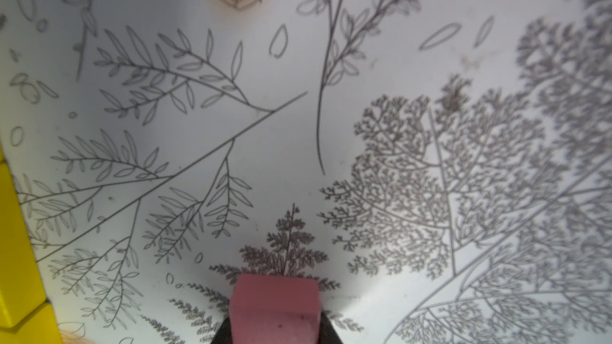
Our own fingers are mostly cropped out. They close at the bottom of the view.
Aim at the light pink block at (x=275, y=304) image vertical direction: up
